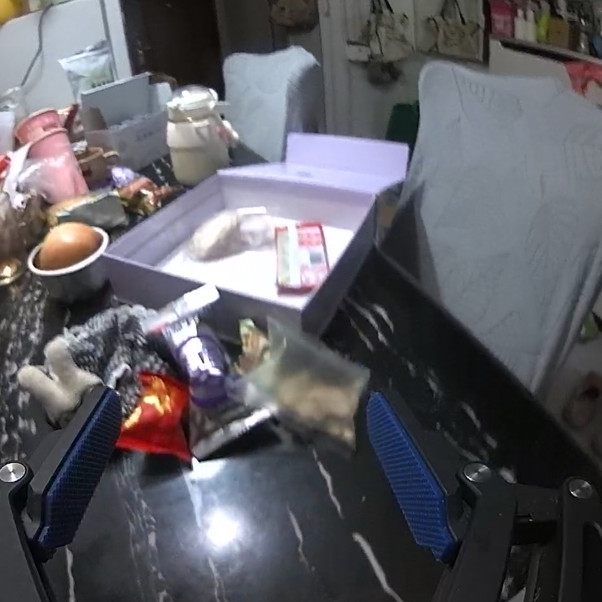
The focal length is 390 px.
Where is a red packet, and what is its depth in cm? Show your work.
Pixel: (301, 247)
Endpoints: (276, 259), (326, 257)
Size in pixels = sqrt((326 - 276)**2 + (259 - 257)**2) = 50 px
Real size ~ 5.4 cm
Depth = focal length * real size / size in pixels = 390 * 5.4 / 50 = 42.1 cm
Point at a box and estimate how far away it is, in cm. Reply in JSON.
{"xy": [357, 169], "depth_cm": 62.5}
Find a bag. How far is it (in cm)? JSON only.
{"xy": [293, 8], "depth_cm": 188.8}
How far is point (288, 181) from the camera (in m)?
0.472
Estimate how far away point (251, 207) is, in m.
0.522
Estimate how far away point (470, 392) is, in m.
0.263
